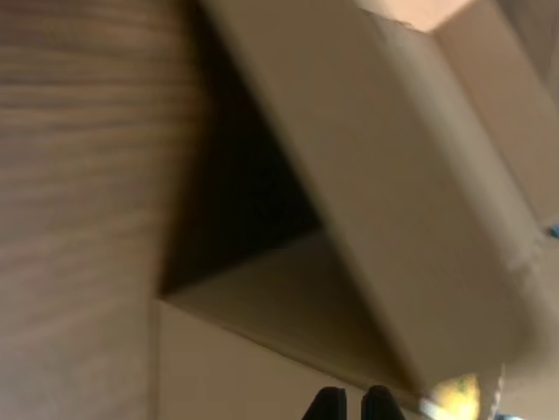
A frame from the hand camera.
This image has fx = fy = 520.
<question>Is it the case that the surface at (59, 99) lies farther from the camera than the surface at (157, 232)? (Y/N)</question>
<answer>N</answer>
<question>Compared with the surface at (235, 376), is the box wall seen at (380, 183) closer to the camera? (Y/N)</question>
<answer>Y</answer>
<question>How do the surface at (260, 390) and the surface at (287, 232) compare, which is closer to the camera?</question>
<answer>surface at (260, 390)</answer>
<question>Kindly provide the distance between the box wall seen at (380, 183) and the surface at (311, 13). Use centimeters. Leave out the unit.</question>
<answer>4.4</answer>
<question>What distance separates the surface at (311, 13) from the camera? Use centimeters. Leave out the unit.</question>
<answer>12.5</answer>
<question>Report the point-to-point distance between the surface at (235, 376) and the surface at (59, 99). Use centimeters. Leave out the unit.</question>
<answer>9.1</answer>
